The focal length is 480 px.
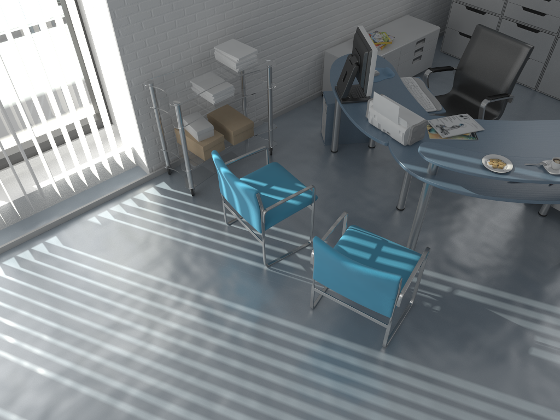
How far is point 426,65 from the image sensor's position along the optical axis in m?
5.08

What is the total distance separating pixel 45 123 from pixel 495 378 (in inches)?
126

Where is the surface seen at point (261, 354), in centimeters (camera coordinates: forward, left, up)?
(282, 11, -84)

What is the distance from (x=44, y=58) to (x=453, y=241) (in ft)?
10.5

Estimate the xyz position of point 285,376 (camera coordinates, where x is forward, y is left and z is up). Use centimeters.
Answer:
(272, -3, -93)

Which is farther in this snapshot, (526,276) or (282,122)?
(282,122)

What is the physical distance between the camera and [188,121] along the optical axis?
11.0 ft

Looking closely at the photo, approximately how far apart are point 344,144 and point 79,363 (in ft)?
8.85

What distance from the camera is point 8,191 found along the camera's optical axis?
3.55 metres

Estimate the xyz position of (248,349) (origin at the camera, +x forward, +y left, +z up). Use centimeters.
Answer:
(284, 19, -82)

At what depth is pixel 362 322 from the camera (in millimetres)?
2965

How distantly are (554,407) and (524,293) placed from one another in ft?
2.45

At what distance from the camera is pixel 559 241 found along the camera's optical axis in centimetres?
344

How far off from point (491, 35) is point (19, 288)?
3.85m

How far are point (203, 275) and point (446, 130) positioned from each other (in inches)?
72.4

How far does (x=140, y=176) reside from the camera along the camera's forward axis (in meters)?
3.96

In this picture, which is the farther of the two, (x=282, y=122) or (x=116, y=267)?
(x=282, y=122)

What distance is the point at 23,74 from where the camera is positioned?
301cm

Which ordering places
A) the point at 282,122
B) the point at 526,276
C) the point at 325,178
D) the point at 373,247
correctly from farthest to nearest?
the point at 282,122
the point at 325,178
the point at 526,276
the point at 373,247

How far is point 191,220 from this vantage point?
11.8 ft

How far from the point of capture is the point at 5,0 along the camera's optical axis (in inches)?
123

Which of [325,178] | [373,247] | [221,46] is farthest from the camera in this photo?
[325,178]

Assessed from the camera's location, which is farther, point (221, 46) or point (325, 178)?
point (325, 178)
